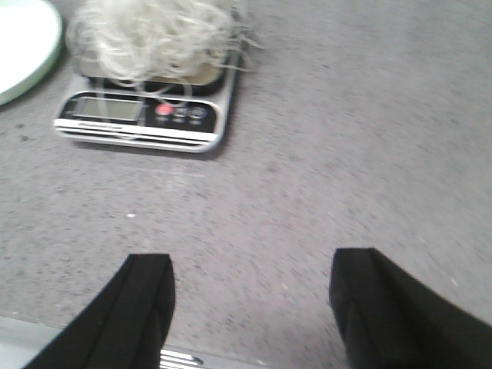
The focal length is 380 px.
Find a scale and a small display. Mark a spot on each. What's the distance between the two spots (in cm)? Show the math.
Scale: at (113, 114), depth: about 33.0 cm
Small display: at (89, 107), depth: about 33.6 cm
Offset in the image plane: about 2.4 cm
Depth offset = 33.6 - 33.0 = 0.6 cm
Straight-line distance = sqrt(offset in the image plane^2 + depth offset^2) = sqrt(2.4^2 + 0.6^2) = 2.5 cm
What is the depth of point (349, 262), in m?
0.100
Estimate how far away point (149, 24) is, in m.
0.288
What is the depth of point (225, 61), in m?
0.346
